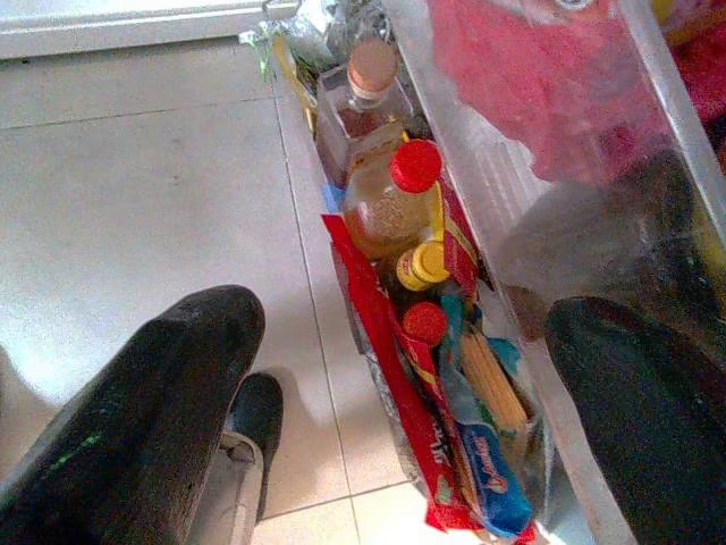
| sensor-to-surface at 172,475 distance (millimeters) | 66 |
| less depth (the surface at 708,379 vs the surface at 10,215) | surface at 708,379 |
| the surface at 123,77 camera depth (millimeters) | 656 |
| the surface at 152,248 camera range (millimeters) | 634 |
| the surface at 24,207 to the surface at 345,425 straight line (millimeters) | 531 |
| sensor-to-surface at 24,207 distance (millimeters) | 617 |
